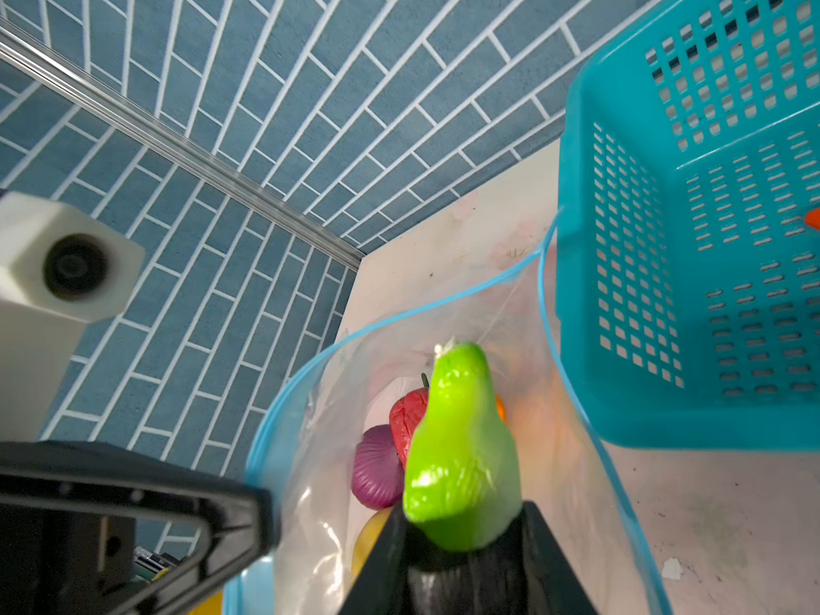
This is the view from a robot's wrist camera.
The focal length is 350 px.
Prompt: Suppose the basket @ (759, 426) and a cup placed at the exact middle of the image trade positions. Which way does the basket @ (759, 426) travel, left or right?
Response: Left.

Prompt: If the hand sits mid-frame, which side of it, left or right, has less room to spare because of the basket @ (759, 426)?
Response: Right.

